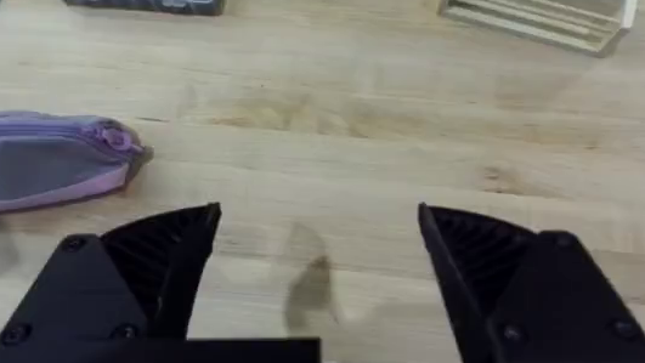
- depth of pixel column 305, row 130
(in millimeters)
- 467 millimeters
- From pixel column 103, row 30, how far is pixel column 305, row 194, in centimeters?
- 31.4 centimeters
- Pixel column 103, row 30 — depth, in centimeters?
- 51.5 centimeters
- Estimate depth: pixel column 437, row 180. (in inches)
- 17.5 inches
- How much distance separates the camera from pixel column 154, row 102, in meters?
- 0.484 meters
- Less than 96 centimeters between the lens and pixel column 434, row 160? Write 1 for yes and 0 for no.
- 1
